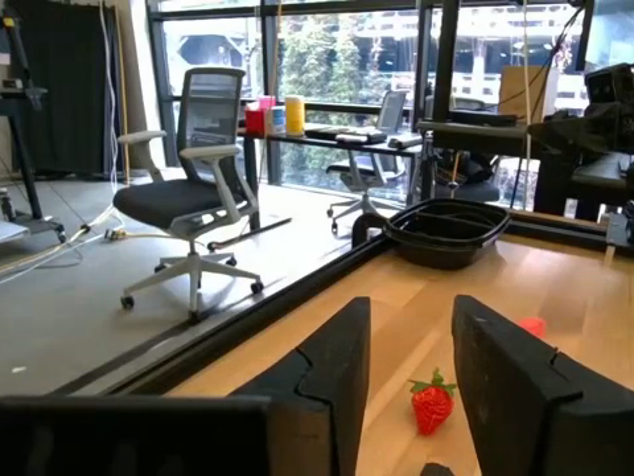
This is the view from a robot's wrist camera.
(1) Which direction, left or right, aligns the end effector with the strawberry seen at (x=433, y=399)?
Options: right | left
Solution: right
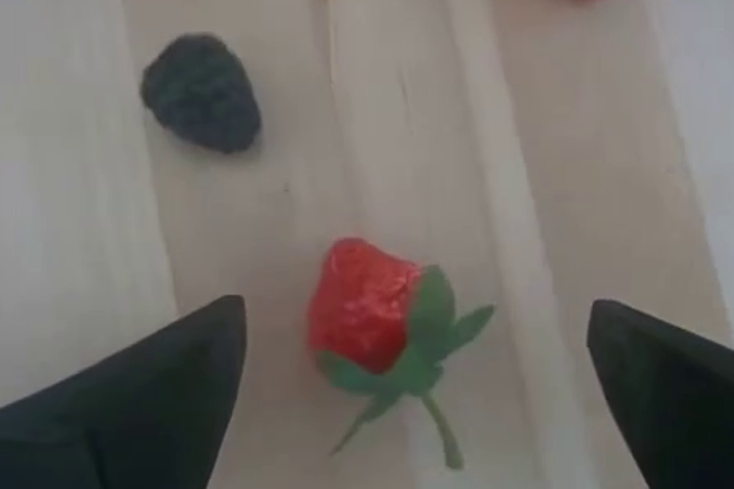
(2) Which direction, left or right, aligns the end effector with the dark berry seen at (x=203, y=96)?
Options: right | left
Solution: left
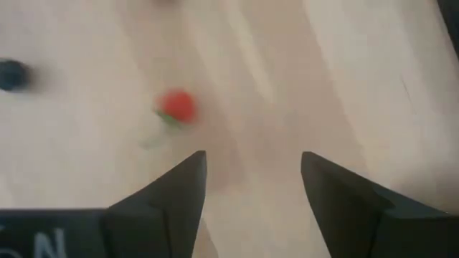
(3) Which direction, left or right, aligns the end effector with the small strawberry seen at (x=176, y=105)?
Options: left | right
Solution: left
